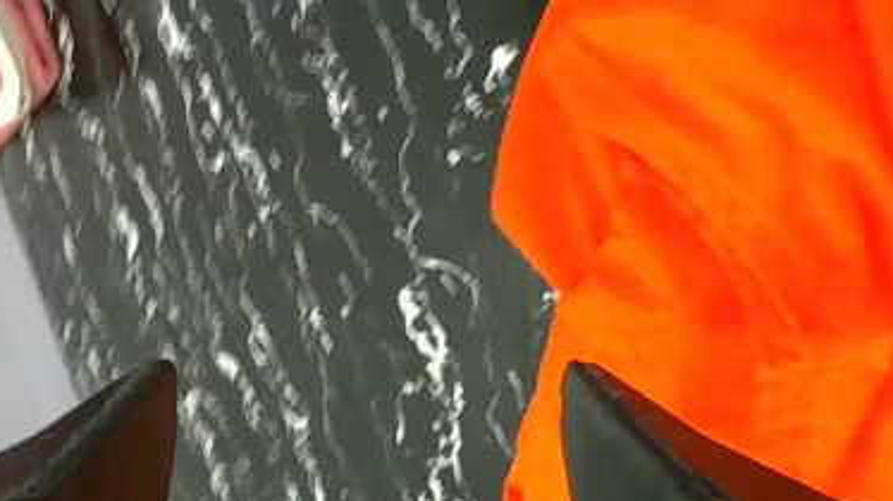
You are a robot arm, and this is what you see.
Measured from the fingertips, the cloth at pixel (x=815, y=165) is 18.5 cm away.
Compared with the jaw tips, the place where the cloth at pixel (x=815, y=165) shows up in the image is higher.
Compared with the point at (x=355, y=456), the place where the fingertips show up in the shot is higher.
